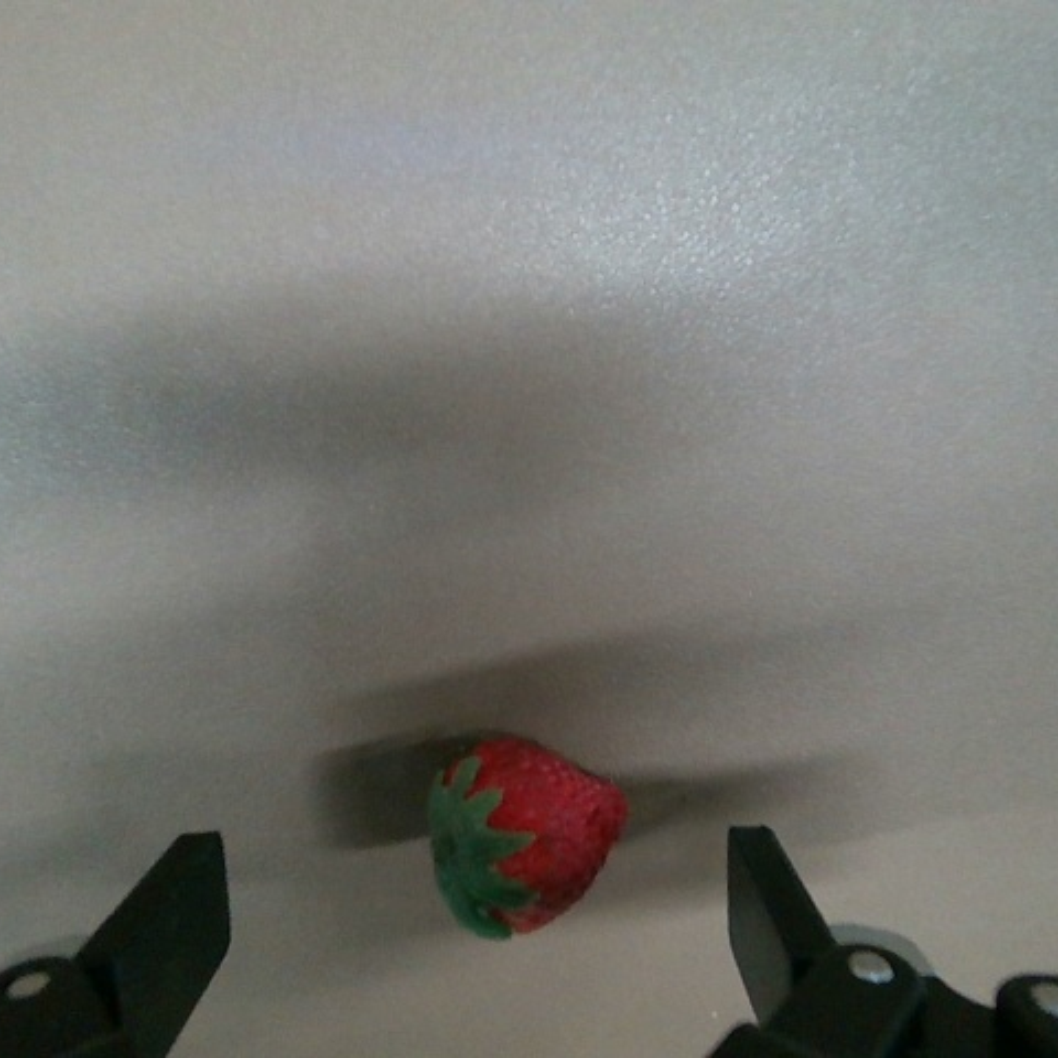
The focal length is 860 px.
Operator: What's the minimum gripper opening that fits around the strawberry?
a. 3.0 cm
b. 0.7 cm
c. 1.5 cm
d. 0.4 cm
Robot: a
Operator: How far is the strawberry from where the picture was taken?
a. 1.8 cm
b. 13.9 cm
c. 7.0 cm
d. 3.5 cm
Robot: b
